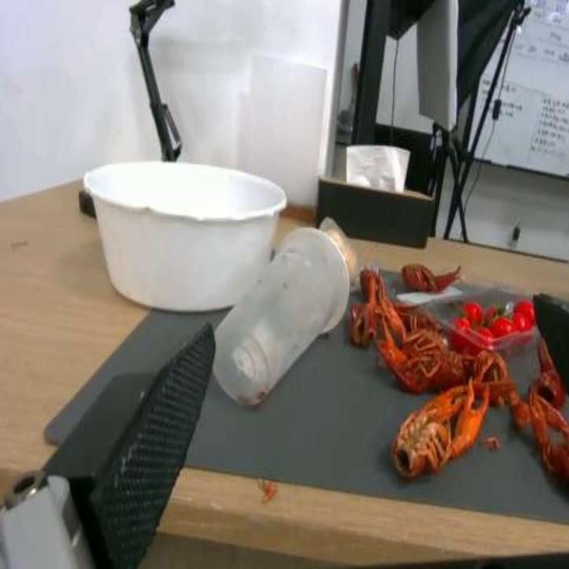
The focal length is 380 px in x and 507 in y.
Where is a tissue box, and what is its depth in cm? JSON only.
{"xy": [370, 214], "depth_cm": 75.1}
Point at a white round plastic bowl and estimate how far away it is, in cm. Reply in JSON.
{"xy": [188, 230], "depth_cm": 37.8}
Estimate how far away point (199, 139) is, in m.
0.802
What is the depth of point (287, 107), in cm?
77.2
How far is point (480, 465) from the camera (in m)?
0.302
